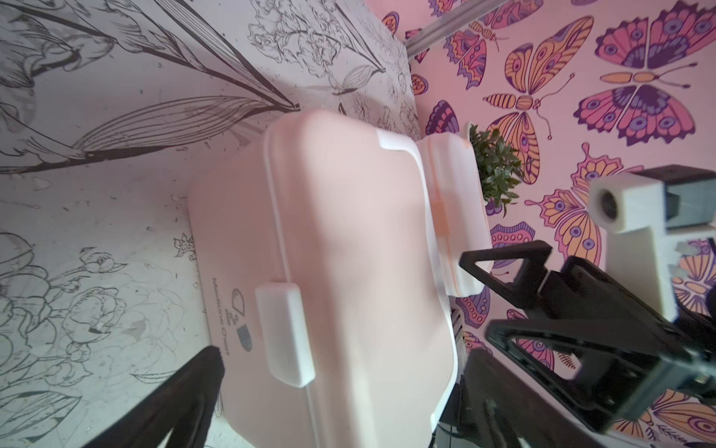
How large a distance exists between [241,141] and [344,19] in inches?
14.08

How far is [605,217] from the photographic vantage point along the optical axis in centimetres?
17.7

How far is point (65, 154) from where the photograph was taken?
16.2 centimetres

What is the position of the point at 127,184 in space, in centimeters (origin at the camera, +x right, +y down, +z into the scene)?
(-16.1, -2.4, 18.4)

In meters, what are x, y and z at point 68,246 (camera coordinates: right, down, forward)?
(-0.174, 0.016, 0.157)

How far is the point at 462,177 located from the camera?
350 mm

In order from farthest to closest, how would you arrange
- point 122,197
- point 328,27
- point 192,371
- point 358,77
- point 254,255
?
point 358,77
point 328,27
point 122,197
point 254,255
point 192,371

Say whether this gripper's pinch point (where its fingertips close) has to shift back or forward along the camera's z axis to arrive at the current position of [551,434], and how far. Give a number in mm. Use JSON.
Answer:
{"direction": "back", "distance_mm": 37}

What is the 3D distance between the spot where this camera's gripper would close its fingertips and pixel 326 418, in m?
0.050

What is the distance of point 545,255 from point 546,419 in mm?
224

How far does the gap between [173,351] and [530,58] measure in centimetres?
81.8

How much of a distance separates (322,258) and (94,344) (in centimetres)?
16.4

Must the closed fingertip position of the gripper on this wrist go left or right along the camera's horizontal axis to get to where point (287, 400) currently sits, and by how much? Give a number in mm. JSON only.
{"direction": "left", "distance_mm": 32}

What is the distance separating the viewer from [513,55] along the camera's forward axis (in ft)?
1.977

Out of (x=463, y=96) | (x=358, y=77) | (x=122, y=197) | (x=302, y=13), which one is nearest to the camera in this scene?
(x=122, y=197)

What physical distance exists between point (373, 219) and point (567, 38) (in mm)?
709

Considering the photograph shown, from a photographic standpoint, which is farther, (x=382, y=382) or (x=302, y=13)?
(x=302, y=13)

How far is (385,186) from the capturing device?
170mm

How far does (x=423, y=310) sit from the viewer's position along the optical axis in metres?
0.187

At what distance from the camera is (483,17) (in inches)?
24.95

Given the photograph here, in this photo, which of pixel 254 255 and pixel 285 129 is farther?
pixel 254 255

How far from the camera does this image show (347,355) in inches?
4.79

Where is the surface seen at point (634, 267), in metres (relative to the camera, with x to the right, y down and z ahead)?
(0.200, 0.031, 0.173)

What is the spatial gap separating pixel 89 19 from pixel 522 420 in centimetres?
31.8

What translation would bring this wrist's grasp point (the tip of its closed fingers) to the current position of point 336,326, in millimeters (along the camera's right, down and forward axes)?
(-5, -2, 26)

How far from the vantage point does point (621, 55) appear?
19.54 inches

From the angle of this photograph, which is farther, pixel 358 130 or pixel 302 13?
pixel 302 13
